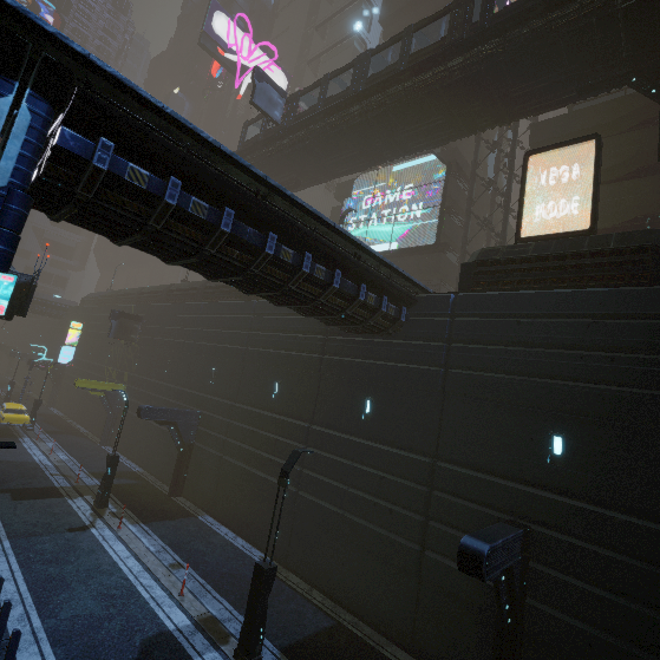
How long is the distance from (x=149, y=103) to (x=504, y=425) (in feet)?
41.2

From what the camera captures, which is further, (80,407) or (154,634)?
(80,407)

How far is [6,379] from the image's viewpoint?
57.7 meters

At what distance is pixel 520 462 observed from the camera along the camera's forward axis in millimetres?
11594

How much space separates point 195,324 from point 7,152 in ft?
68.3

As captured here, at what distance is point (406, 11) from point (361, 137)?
24.3 m

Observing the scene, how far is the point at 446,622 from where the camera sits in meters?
11.9

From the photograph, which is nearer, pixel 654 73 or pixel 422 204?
pixel 654 73

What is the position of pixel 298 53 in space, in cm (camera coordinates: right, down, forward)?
(-491, -4201, 5634)

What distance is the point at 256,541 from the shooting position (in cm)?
1770

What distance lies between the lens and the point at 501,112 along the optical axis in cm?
1958

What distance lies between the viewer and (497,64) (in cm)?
1692

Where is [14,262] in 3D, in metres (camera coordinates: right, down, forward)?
(-63.97, -13.73, 74.71)

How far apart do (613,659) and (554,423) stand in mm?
5430

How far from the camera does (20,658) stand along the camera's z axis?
9.04 meters

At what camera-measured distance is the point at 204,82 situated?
77.8 m

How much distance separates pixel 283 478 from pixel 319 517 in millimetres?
5534

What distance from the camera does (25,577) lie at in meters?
12.0

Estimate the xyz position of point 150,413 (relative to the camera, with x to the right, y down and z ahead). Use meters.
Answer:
(-9.82, 4.54, 20.48)

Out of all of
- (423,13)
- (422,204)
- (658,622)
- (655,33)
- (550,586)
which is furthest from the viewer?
(423,13)

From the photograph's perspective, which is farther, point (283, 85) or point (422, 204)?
point (283, 85)

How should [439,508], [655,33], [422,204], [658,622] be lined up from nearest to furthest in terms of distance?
[658,622]
[439,508]
[655,33]
[422,204]

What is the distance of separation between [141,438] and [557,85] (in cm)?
3255
